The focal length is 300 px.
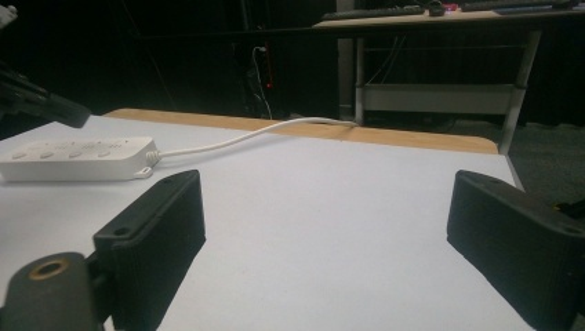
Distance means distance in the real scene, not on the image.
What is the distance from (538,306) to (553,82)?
102.56 inches

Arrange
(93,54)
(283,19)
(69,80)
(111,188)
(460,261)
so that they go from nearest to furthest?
(460,261), (111,188), (69,80), (93,54), (283,19)

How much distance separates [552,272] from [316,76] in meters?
2.168

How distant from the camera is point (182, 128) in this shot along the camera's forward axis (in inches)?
20.81

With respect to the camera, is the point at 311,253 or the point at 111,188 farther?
the point at 111,188

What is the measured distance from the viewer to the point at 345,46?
6.308 feet

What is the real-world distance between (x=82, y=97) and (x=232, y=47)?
0.800 meters

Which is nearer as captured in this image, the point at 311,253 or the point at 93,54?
the point at 311,253

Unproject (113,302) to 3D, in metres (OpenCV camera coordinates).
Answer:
(-0.036, 0.028, 0.061)

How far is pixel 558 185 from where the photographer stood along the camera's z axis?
149.2 cm

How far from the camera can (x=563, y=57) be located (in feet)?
6.227

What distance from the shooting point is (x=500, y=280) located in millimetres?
79

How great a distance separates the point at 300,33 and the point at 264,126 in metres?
0.705

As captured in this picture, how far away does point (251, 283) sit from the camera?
0.225 metres

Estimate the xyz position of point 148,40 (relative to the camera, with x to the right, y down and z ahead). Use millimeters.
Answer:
(-661, -573, 1370)

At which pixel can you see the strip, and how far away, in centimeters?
(76,159), 37.7 centimeters

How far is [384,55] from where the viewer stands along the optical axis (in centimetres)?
217.7

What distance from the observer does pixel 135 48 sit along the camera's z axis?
1427 millimetres
